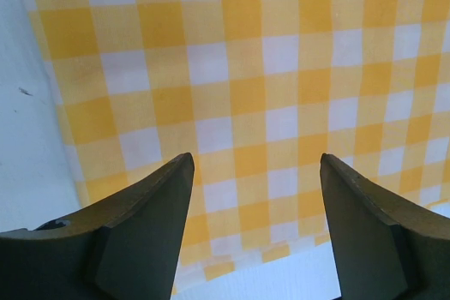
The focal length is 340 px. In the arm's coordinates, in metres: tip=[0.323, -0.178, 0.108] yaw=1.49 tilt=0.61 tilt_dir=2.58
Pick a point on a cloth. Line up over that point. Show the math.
Cloth: at (255, 41)
Going straight down, the gripper lands at: (217, 103)
Offset right in the image ≈ 0.027 m
Offset up in the image ≈ 0.040 m
Image right, in the arm's axes = (cos(yaw), sin(yaw)) = (cos(1.49), sin(1.49)) = (0.081, 0.997)
Image up, in the arm's axes = (-sin(yaw), cos(yaw)) = (-0.997, 0.081)
Move = offset right · image right + offset up · image up = 0.027 · (0.081, 0.997) + 0.040 · (-0.997, 0.081) = (-0.038, 0.030) m
New position = tip + move = (0.323, -0.178) + (-0.038, 0.030) = (0.285, -0.148) m
Distance to move = √((-0.038)² + 0.030²) = 0.048 m
Lined up before moving (within 0.02 m)? 0.048 ≥ 0.02, so no
